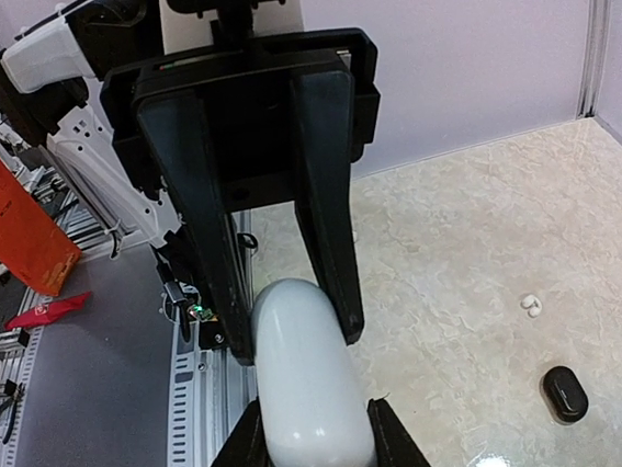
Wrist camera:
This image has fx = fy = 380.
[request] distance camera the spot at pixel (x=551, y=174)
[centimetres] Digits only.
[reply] 52.2
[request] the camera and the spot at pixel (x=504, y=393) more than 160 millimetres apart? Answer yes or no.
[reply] yes
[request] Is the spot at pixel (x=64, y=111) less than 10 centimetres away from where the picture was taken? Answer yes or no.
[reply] no
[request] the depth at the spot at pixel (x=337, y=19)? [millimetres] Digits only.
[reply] 480
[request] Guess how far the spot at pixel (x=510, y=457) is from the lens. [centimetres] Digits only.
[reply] 29.8
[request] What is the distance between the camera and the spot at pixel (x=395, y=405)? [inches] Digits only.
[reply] 14.8
